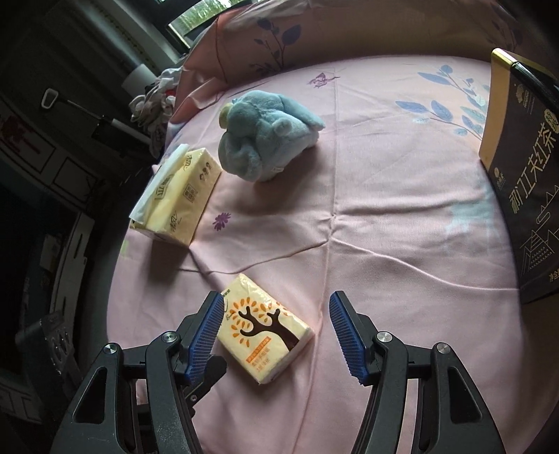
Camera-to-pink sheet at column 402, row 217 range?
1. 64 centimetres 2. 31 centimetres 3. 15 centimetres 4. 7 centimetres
3.
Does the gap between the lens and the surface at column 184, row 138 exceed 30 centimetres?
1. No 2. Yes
2.
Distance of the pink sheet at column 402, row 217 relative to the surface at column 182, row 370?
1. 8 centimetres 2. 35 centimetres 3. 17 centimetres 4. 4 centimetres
3.
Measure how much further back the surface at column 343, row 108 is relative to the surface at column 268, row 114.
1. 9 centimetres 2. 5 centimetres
2.
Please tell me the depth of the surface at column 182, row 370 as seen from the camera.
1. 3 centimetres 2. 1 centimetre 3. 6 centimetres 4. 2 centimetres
3.
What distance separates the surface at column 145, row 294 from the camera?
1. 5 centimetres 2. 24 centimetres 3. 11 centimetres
2.
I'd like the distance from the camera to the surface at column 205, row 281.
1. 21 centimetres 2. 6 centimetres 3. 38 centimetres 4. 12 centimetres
1.
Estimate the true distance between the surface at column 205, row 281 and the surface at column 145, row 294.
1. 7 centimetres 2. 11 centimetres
2.
